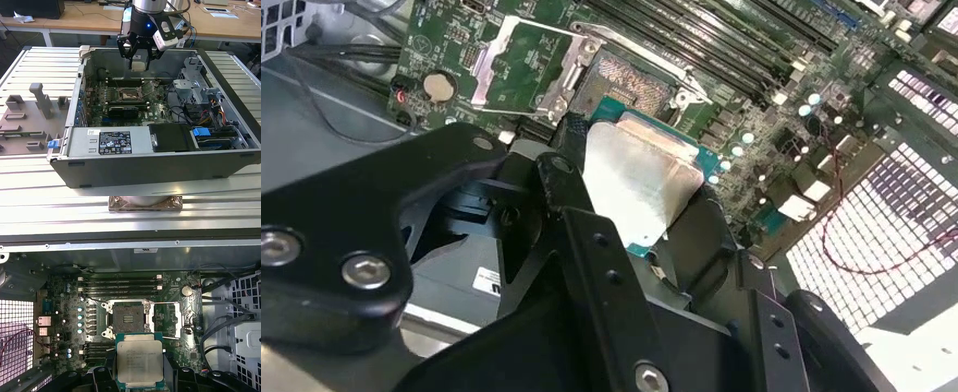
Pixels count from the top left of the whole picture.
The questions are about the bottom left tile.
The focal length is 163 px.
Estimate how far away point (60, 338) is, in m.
0.306
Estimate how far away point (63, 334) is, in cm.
30.8
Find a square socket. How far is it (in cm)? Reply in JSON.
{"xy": [127, 319], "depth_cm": 30.8}
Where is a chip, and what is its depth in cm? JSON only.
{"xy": [139, 361], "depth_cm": 15.2}
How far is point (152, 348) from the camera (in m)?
0.154
